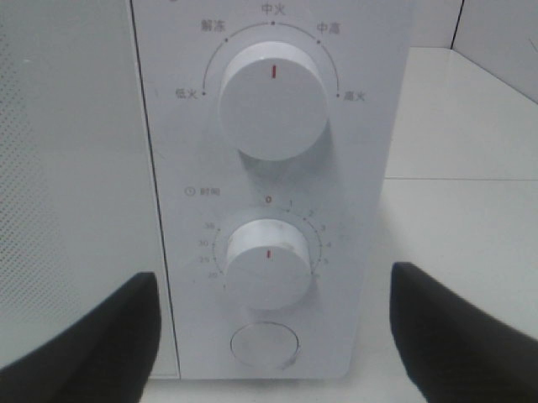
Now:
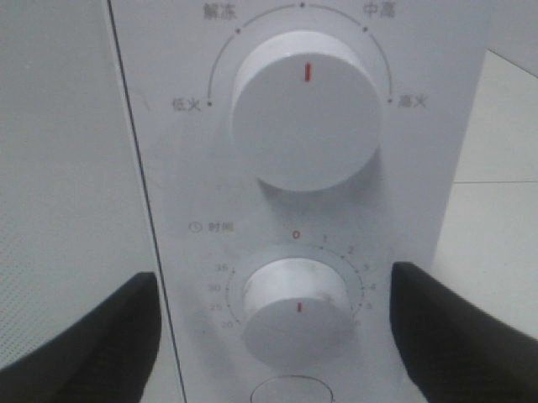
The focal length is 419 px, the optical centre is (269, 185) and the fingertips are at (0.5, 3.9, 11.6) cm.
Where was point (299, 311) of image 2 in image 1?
[268, 257]
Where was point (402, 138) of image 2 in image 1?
[347, 124]
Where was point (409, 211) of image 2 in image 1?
[355, 183]
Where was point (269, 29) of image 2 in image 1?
[248, 40]
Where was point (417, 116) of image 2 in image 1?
[358, 107]
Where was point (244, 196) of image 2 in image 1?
[228, 166]
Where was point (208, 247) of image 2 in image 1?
[199, 208]
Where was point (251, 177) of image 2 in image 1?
[234, 151]
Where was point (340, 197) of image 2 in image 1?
[302, 170]
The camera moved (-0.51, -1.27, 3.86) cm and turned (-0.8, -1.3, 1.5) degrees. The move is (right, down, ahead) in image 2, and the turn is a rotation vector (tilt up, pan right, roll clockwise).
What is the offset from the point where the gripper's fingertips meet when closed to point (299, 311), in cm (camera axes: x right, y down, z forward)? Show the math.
Same point in image 1: (268, 257)
Lens distortion: small
Corrected for the turn = (268, 257) rotated by (0.8, 1.3, -1.5) degrees = (279, 251)
Parallax in y = 251 - 311 = -60 px
Pixels from centre = 251 - 185 = 66 px
Depth = (focal length * move down - pixels from centre * move ahead) / parallax = (419 * (-1.27) - 66 * 3.86) / (-60) = (-532.13 - 254.76) / (-60) = -786.89 / (-60) = 13.1 cm
Right of the camera = (x - centre x) * depth / focal length = (299 - 269) * 13.1 / 419 = 0.9 cm
Down from the camera = (y - centre y) * depth / focal length = (311 - 185) * 13.1 / 419 = 3.9 cm
From the fingertips = (right, down, depth) - fingertips = (0.9, 3.9, 13.1) - (0.5, 3.9, 11.6) = (0.4, 0.0, 1.5) cm
Between the fingers? maybe
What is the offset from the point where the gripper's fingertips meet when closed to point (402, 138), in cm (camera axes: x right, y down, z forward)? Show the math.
Same point in image 1: (347, 124)
Lens distortion: small
Corrected for the turn = (347, 124) rotated by (0.8, 1.3, -1.5) degrees = (355, 116)
Parallax in x = 355 - 402 = -47 px
Pixels from centre = 355 - 269 = 86 px
Depth = (focal length * move right - pixels from centre * move ahead) / parallax = (419 * (-0.51) - 86 * 3.86) / (-47) = (-213.69 - 331.96) / (-47) = -545.65 / (-47) = 11.6 cm
Right of the camera = (x - centre x) * depth / focal length = (402 - 269) * 11.6 / 419 = 3.7 cm
Down from the camera = (y - centre y) * depth / focal length = (138 - 185) * 11.6 / 419 = -1.3 cm
From the fingertips = (right, down, depth) - fingertips = (3.7, -1.3, 11.6) - (0.5, 3.9, 11.6) = (3.2, -5.2, 0.0) cm
Between the fingers? no
